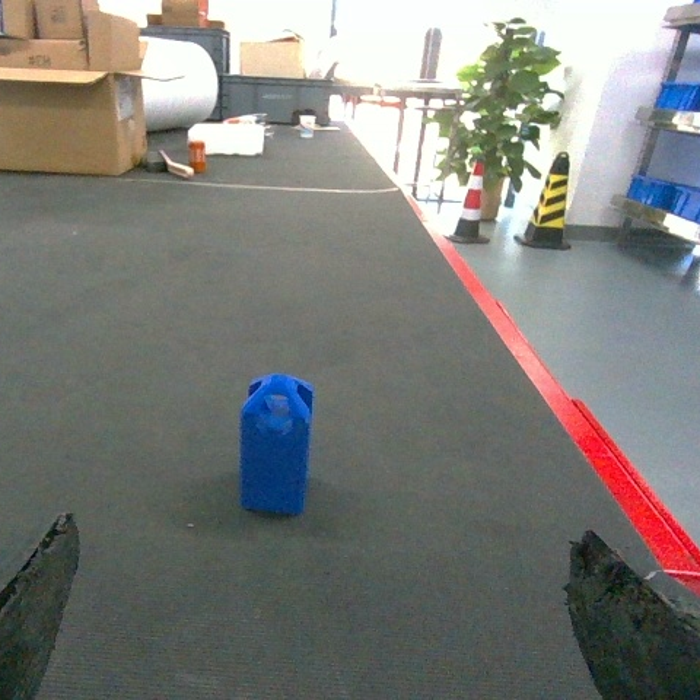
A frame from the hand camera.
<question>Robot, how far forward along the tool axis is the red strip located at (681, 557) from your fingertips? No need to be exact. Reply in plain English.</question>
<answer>Only counting the approach direction, the red strip located at (681, 557) is forward of the fingertip plane by 152mm.</answer>
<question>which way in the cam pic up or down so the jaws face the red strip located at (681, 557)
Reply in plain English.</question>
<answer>Per the wrist feed, pointing the jaws at the red strip located at (681, 557) needs a move down.</answer>
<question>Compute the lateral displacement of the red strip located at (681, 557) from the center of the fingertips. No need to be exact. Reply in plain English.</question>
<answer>Laterally, the red strip located at (681, 557) lies away from the gripper tips by 216mm to the right.</answer>
